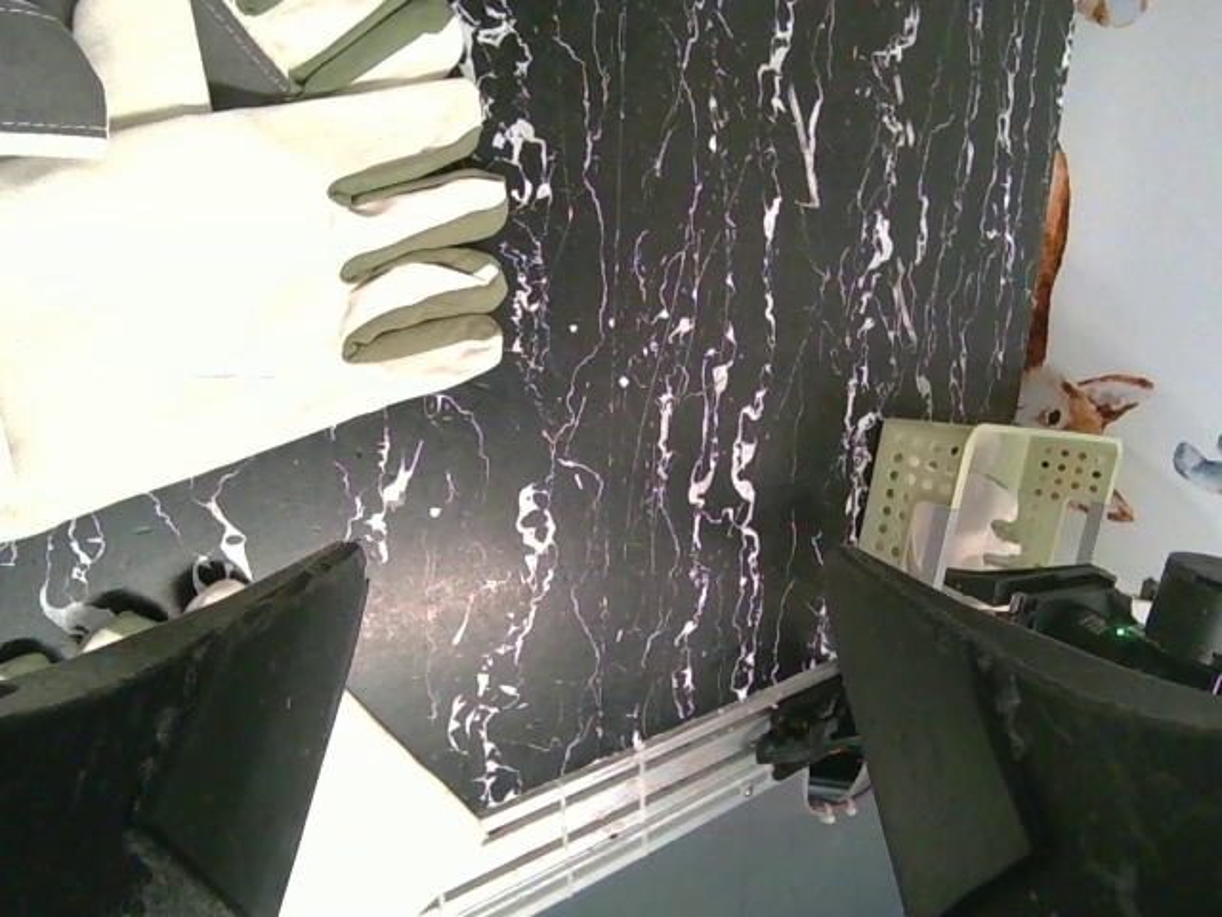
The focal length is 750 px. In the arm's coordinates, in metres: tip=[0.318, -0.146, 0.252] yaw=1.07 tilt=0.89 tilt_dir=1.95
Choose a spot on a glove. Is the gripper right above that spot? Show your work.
Glove: pixel (239, 285)
Going straight down, the gripper lands at: (275, 414)
Gap right in the image ≈ -0.009 m
Gap up in the image ≈ 0.054 m
Image right, in the arm's axes = (cos(yaw), sin(yaw)) = (cos(1.07), sin(1.07)) = (0.480, 0.877)
Image up, in the arm's axes = (-sin(yaw), cos(yaw)) = (-0.877, 0.480)
Move = gap right × image right + gap up × image up = -0.009 × (0.480, 0.877) + 0.054 × (-0.877, 0.480) = (-0.052, 0.018) m
Goal = tip + move = (0.318, -0.146) + (-0.052, 0.018) = (0.266, -0.128) m
Length of the move = √((-0.052)² + 0.018²) = 0.055 m
Lined up (within 0.02 m)? 0.055 ≥ 0.02, so no
